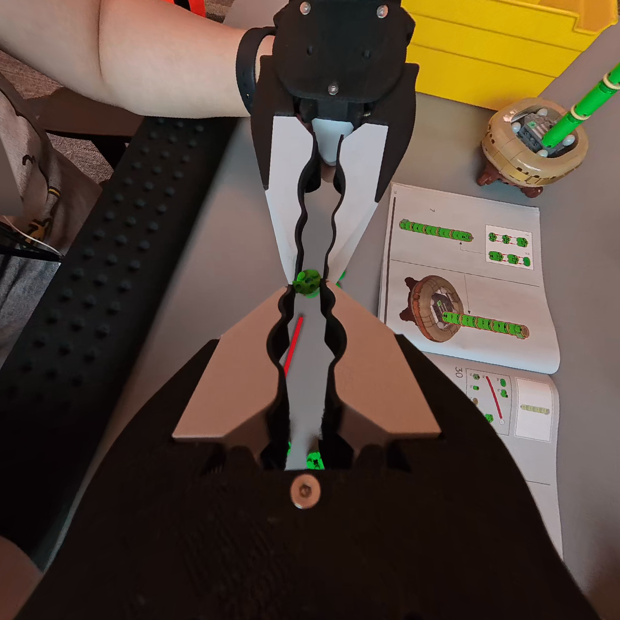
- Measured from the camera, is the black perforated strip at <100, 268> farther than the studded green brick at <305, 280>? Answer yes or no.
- Yes.
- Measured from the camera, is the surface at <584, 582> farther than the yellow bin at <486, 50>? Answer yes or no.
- No.
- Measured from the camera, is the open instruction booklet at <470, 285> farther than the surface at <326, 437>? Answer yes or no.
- Yes.
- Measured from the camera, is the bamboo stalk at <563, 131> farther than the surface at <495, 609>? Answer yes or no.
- Yes.
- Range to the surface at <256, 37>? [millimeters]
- 212 millimeters from the camera.
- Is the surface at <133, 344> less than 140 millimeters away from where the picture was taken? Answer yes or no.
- No.
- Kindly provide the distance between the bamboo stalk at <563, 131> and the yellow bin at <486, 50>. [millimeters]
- Approximately 132 millimeters.
